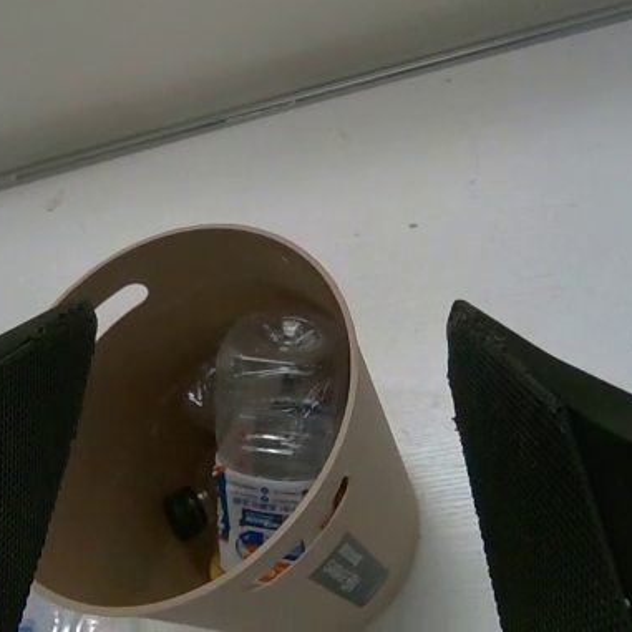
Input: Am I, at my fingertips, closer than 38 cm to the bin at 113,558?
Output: Yep.
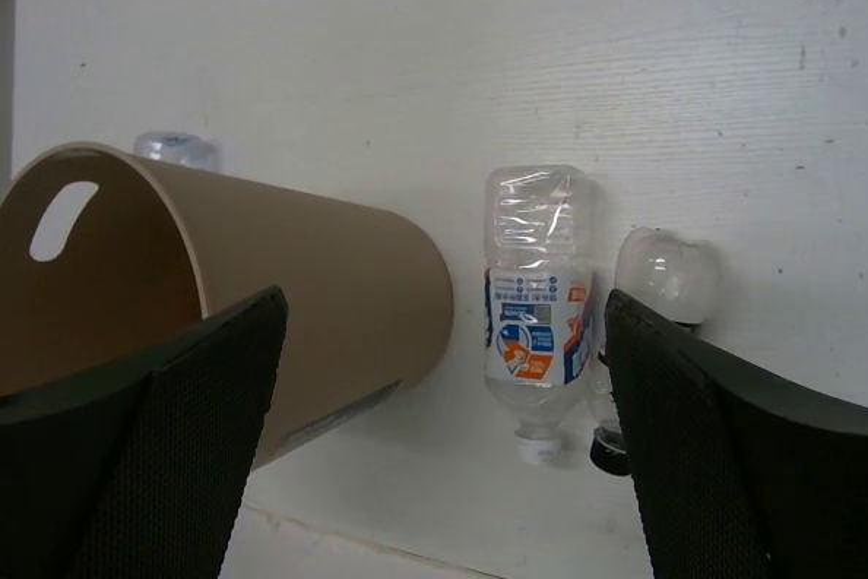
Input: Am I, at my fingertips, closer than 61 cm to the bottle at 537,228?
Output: Yep.
